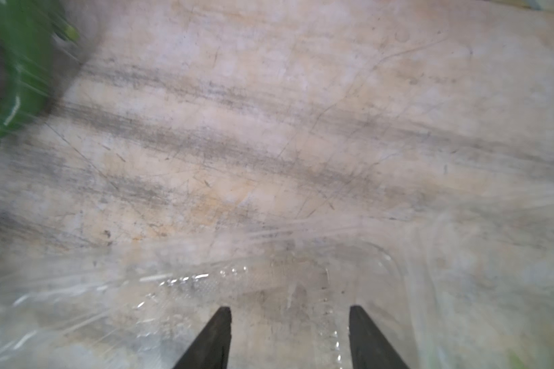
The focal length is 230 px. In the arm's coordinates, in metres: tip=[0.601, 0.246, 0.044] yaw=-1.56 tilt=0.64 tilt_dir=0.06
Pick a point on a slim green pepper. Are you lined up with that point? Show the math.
Slim green pepper: at (20, 17)
Where the gripper would land if lowered vertically: (292, 305)
Error right in the picture ≈ -0.136 m
Error up in the picture ≈ 0.133 m
Picture right, in the arm's axes = (cos(yaw), sin(yaw)) = (cos(-1.56), sin(-1.56)) = (0.011, -1.000)
Picture up, in the arm's axes = (-sin(yaw), cos(yaw)) = (1.000, 0.011)
Move = error right * picture right + error up * picture up = -0.136 * (0.011, -1.000) + 0.133 * (1.000, 0.011) = (0.132, 0.137) m
Goal = tip + move = (0.601, 0.246) + (0.132, 0.137) = (0.733, 0.383) m
Length of the move = sqrt(0.132^2 + 0.137^2) = 0.190 m
Lined up (within 0.02 m)? 0.190 >= 0.02, so no
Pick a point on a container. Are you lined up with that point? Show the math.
Container: at (487, 289)
Where the gripper would land if lowered vertically: (292, 305)
Error right in the picture ≈ 0.102 m
Error up in the picture ≈ 0.009 m
Picture right, in the arm's axes = (cos(yaw), sin(yaw)) = (cos(-1.56), sin(-1.56)) = (0.011, -1.000)
Picture up, in the arm's axes = (-sin(yaw), cos(yaw)) = (1.000, 0.011)
Move = error right * picture right + error up * picture up = 0.102 * (0.011, -1.000) + 0.009 * (1.000, 0.011) = (0.010, -0.102) m
Goal = tip + move = (0.601, 0.246) + (0.010, -0.102) = (0.611, 0.144) m
Length of the move = sqrt(0.010^2 + (-0.102)^2) = 0.102 m
Lined up (within 0.02 m)? 0.102 >= 0.02, so no
